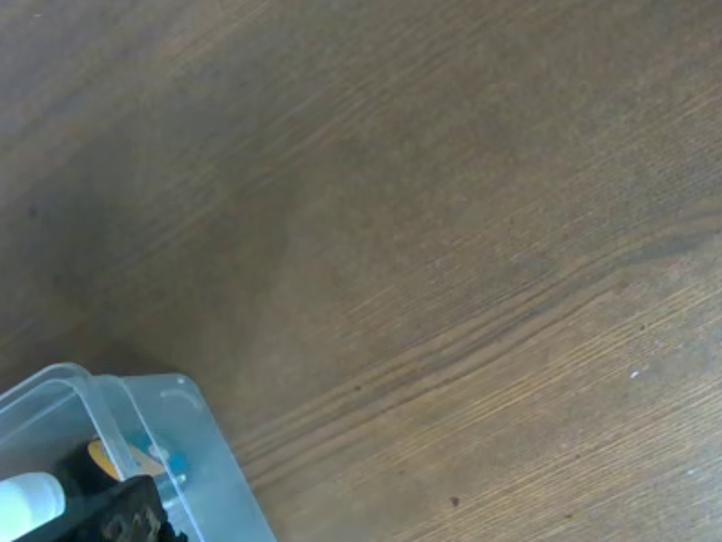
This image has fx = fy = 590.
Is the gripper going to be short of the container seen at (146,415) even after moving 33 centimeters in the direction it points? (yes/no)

no

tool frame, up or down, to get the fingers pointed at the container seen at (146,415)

down

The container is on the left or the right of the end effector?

left

